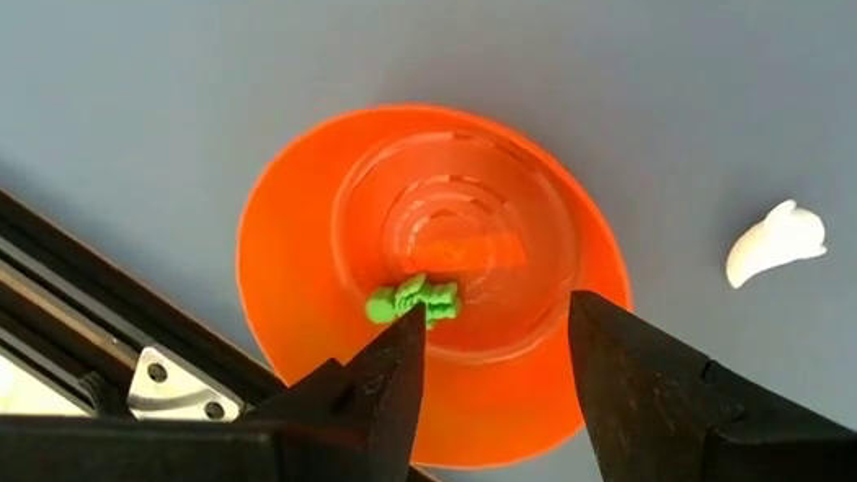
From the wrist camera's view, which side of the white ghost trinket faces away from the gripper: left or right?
right
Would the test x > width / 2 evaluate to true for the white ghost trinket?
yes
